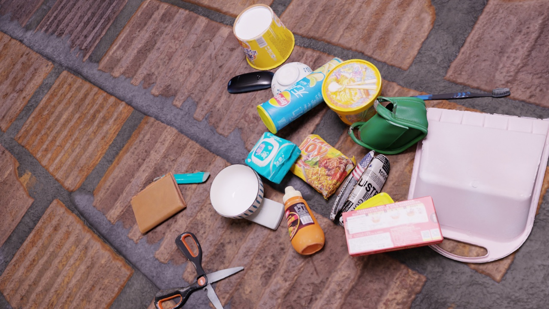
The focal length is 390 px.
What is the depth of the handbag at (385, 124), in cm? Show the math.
Edges: (348, 131), (427, 131)
Physical span across the view ≈ 15.3 cm
Span in the image = 427 - 348 = 79 px
Depth = focal length × physical span / span in the image = 390 × 15.3 / 79 = 75.5 cm
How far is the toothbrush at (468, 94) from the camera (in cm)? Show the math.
Edges: (413, 96), (510, 92)
Physical span across the view ≈ 19.5 cm
Span in the image = √((510 - 413)² + (96 - 92)²) = 97 px
Depth = focal length × physical span / span in the image = 390 × 19.5 / 97 = 78.4 cm
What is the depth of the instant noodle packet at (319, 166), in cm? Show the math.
Edges: (299, 145), (343, 180)
Physical span across the view ≈ 11.9 cm
Span in the image = √((343 - 299)² + (180 - 145)²) = 56 px
Depth = focal length × physical span / span in the image = 390 × 11.9 / 56 = 82.9 cm
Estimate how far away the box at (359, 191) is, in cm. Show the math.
Edges: (330, 215), (389, 162)
Physical span across the view ≈ 15.7 cm
Span in the image = √((389 - 330)² + (215 - 162)²) = 79 px
Depth = focal length × physical span / span in the image = 390 × 15.7 / 79 = 77.5 cm
